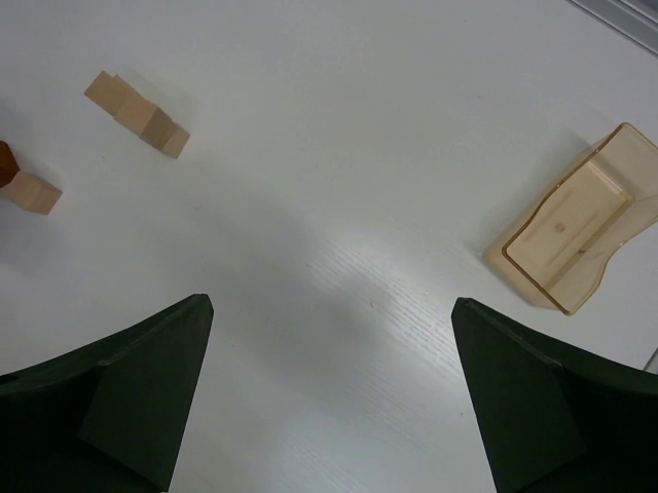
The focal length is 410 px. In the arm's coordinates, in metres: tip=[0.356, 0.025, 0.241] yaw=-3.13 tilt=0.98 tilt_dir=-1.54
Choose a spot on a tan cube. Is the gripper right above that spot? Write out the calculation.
Tan cube: at (28, 190)
Going straight down, the gripper lands at: (340, 303)
Error right in the picture ≈ -0.308 m
Error up in the picture ≈ 0.113 m
Picture right, in the arm's axes = (cos(yaw), sin(yaw)) = (cos(-3.13), sin(-3.13)) = (-1.000, -0.012)
Picture up, in the arm's axes = (-sin(yaw), cos(yaw)) = (0.012, -1.000)
Move = error right * picture right + error up * picture up = -0.308 * (-1.000, -0.012) + 0.113 * (0.012, -1.000) = (0.309, -0.109) m
Goal = tip + move = (0.356, 0.025) + (0.309, -0.109) = (0.665, -0.084) m
Length of the move = sqrt(0.309^2 + (-0.109)^2) = 0.328 m
Lined up (within 0.02 m)? 0.328 >= 0.02, so no
